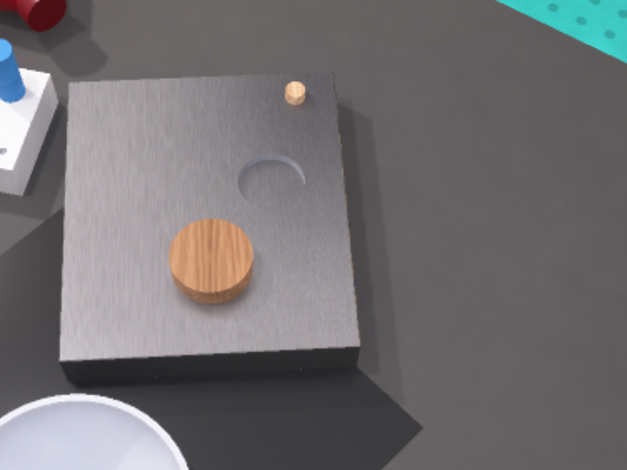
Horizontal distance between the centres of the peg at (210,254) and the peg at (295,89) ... 13.3 centimetres
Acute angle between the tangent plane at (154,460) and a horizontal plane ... 53 deg
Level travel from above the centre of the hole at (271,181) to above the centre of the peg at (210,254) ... 6.9 centimetres
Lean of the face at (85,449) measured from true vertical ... 47 deg
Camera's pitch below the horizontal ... 60 deg
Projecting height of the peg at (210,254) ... 1.4 centimetres
